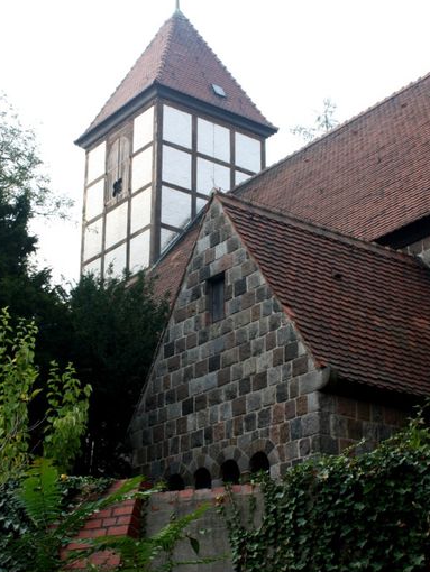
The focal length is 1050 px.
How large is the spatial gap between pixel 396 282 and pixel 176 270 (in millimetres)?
8304

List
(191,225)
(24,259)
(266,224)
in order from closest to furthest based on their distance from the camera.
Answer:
(266,224) < (24,259) < (191,225)

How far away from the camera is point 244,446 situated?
1167 cm

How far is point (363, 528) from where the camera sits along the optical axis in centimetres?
733

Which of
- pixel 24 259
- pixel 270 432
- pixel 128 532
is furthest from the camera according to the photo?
pixel 24 259

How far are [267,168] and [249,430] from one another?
12771 mm

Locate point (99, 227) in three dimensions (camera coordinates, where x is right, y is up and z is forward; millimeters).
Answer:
(-3027, 1543, 27490)

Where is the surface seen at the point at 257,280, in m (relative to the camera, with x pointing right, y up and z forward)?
(0.49, 0.06, 12.19)

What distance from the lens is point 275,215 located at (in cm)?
1388

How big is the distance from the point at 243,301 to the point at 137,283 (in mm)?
5893

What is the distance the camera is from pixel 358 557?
23.9 ft

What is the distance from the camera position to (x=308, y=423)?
1085 centimetres

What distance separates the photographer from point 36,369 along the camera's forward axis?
43.4 feet

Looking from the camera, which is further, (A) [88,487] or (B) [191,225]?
(B) [191,225]

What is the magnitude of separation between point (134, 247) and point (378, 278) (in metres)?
12.6

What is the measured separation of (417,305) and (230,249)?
2618 millimetres

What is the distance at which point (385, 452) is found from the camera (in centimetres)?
741

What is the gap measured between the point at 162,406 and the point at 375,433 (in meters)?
3.10

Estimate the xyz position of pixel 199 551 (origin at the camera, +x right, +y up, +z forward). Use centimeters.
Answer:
(-13, -211, 842)

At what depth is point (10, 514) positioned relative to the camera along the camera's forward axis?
8.82 m

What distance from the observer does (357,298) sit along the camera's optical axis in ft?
42.1

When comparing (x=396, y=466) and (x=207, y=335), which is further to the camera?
(x=207, y=335)

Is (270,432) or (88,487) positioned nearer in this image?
(88,487)
